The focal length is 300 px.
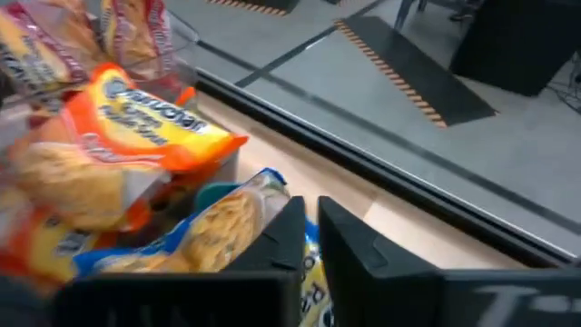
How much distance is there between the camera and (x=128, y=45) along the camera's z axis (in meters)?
0.328

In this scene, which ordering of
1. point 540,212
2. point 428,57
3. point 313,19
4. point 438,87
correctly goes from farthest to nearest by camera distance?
point 313,19
point 428,57
point 438,87
point 540,212

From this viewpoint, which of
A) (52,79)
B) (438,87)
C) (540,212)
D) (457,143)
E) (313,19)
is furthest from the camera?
(313,19)

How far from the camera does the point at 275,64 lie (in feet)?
6.697

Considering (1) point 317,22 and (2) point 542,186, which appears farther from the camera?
(1) point 317,22

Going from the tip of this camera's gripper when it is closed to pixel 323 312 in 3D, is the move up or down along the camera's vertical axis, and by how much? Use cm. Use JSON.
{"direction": "down", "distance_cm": 6.3}

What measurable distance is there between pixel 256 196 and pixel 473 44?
2.334m

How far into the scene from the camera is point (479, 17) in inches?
73.48

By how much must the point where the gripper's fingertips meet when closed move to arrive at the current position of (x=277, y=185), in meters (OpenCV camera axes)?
(-0.019, -0.004, 0.085)

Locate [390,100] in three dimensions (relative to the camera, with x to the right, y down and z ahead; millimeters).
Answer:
(624, -393, 1854)

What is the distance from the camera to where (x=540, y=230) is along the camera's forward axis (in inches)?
51.85

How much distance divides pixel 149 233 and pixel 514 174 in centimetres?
181.4

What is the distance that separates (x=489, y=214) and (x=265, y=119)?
26.9 centimetres

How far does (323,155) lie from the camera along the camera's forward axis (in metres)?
0.351

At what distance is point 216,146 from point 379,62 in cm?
218.1

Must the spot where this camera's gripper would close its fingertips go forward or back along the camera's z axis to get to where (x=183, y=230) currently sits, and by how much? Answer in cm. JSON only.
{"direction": "forward", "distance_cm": 5.7}

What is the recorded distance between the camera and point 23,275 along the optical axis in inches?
7.18

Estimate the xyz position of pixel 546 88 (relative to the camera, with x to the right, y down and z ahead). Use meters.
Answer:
(1.806, -0.530, 2.087)

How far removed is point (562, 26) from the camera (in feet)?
5.601

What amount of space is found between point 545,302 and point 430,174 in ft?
5.211

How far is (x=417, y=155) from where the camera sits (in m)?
1.559

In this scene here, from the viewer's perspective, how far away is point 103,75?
24.0 centimetres

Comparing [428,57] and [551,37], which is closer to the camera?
[551,37]

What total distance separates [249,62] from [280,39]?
1.341 feet

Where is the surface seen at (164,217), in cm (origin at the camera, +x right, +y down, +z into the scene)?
(-8.8, 3.8, 20.9)

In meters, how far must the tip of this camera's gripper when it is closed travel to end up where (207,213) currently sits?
0.085

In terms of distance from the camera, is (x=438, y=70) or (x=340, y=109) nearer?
(x=340, y=109)
